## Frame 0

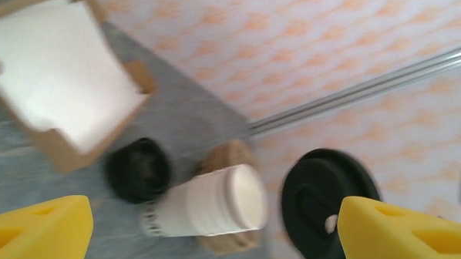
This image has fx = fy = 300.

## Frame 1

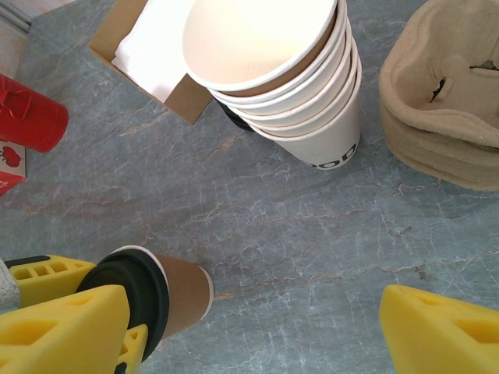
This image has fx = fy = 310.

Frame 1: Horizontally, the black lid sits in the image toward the left.
